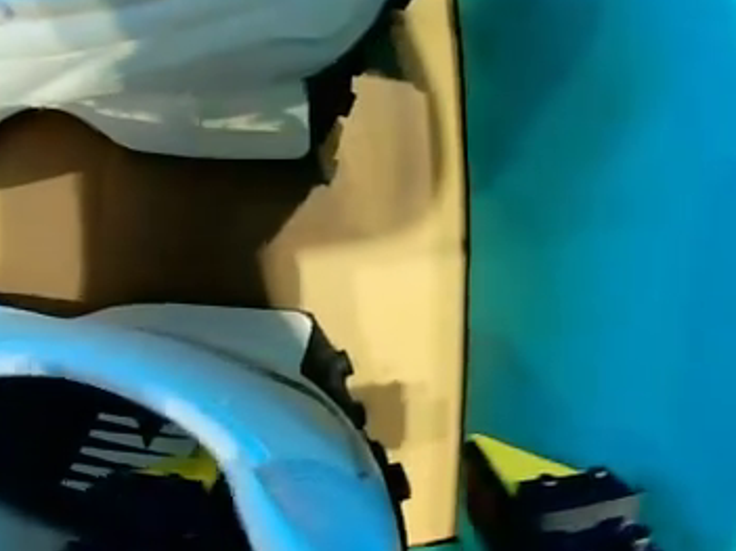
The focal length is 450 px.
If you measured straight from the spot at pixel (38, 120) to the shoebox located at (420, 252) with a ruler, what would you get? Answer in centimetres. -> About 16.9cm
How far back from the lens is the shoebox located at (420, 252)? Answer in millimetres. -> About 178mm
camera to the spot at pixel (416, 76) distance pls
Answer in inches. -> About 7.0in
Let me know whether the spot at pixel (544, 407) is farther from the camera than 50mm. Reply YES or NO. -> YES
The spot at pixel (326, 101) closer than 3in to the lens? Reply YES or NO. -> NO
